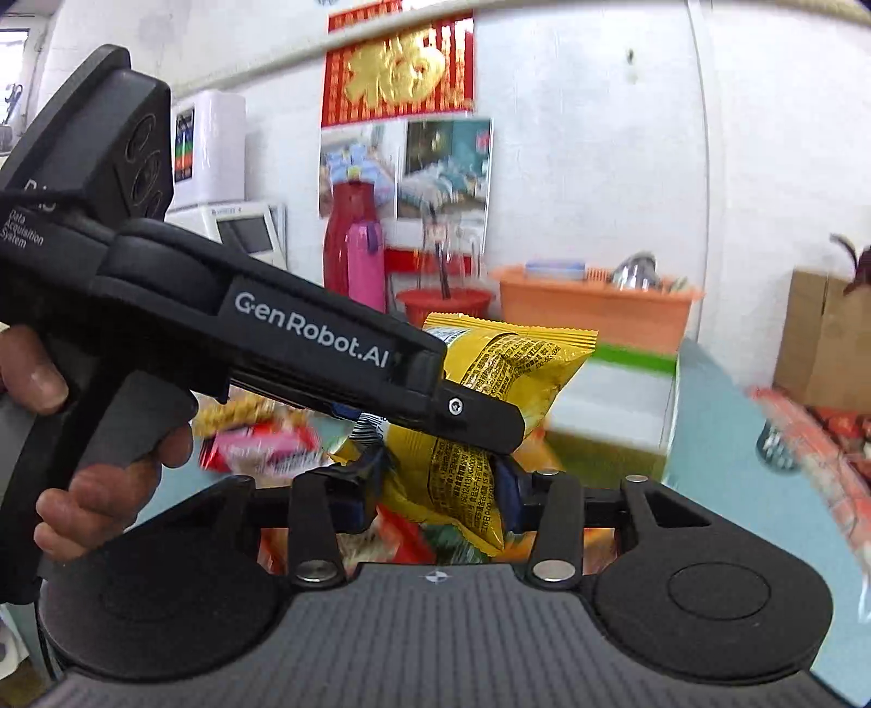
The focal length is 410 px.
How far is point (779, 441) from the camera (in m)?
0.309
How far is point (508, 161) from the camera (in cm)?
72.1
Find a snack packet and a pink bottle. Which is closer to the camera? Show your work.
Snack packet: pixel (440, 480), depth ~ 12.1 cm
Pink bottle: pixel (367, 288), depth ~ 66.8 cm
Compare the depths: 12.1 < 66.8
Closer to the camera: snack packet
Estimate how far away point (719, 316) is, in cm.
66.5
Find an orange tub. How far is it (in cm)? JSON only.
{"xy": [648, 321], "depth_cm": 48.9}
